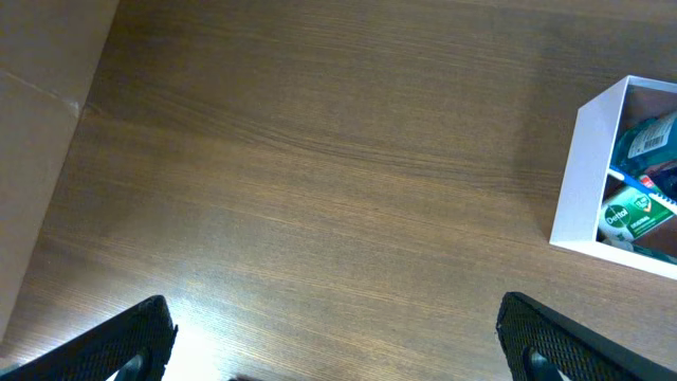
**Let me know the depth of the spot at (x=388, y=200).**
From the look of it, the spot at (x=388, y=200) is 47.2 cm from the camera.

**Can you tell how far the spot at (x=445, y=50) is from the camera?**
Seen from the camera, the spot at (x=445, y=50) lies at a depth of 50.0 cm.

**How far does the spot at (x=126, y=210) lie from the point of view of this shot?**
The camera sees the spot at (x=126, y=210) at a depth of 51.7 cm.

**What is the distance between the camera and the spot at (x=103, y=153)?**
Looking through the camera, the spot at (x=103, y=153) is about 53.9 cm away.

